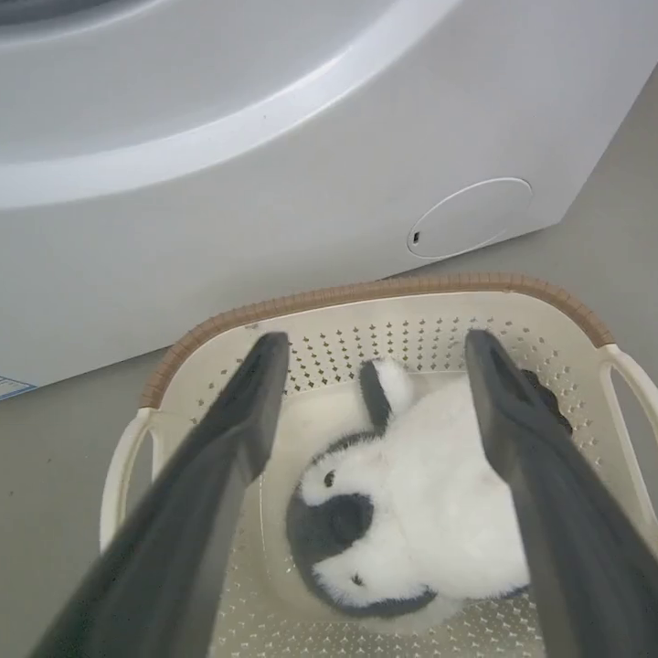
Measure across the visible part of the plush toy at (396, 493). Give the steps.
Real span ≈ 18.6 cm
Edges: (372, 362), (418, 610)
Apparent span = √((418 − 372)² + (610 − 362)²) = 252 px
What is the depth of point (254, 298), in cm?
38.7
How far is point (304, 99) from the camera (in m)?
0.226
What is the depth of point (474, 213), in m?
0.373
